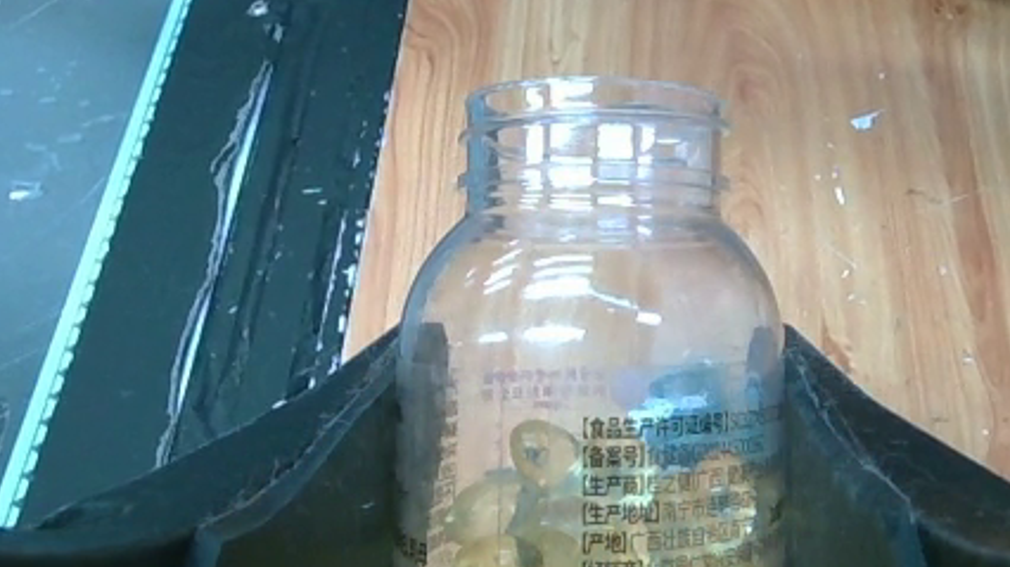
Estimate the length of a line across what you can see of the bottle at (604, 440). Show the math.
True size ≈ 4.6 cm
Endpoints: (397, 440), (781, 440)
Size in the image = 781 - 397 = 384 px
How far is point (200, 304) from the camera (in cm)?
39.7
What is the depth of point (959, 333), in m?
0.370
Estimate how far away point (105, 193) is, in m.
0.428
